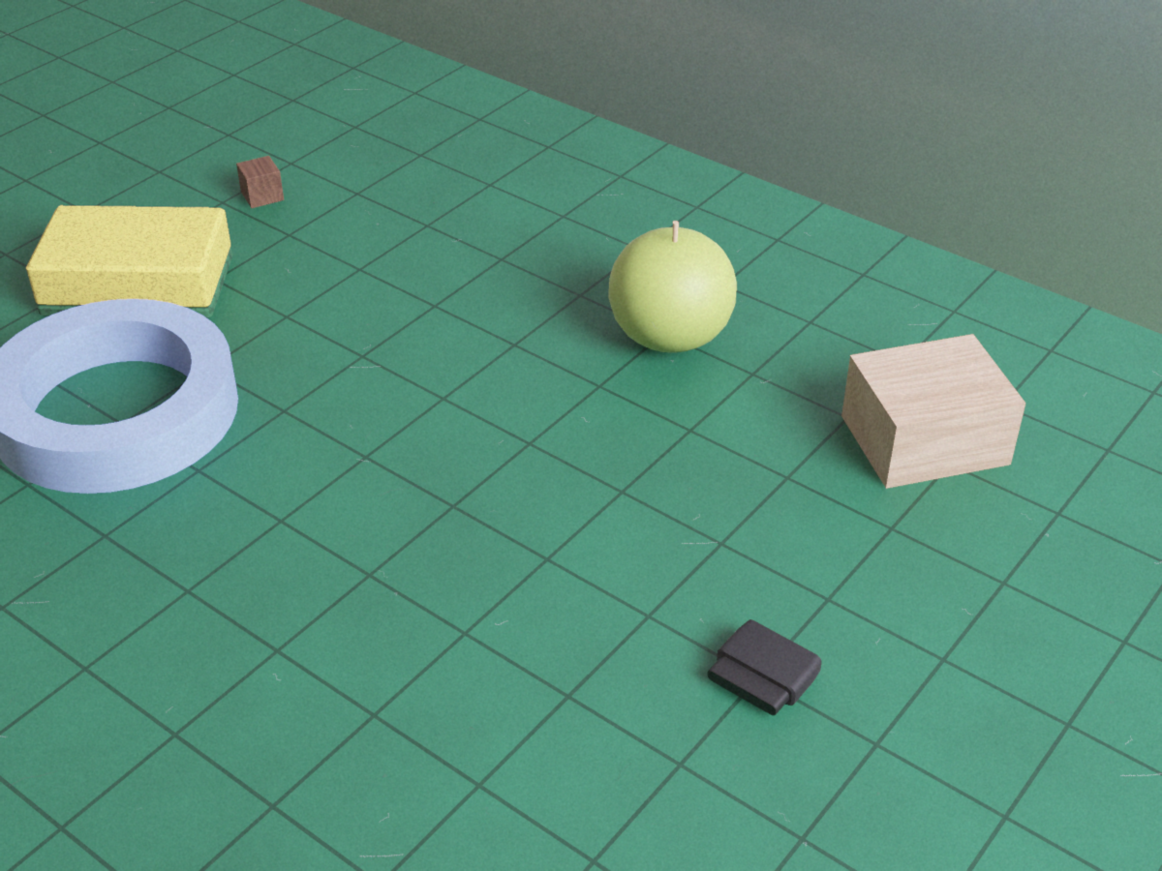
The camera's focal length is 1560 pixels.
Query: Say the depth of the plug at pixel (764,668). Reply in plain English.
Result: About 59.0 cm.
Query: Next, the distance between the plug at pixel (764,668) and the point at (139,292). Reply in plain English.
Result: 37.0 cm or so.
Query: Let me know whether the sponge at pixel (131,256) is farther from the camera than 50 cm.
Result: Yes.
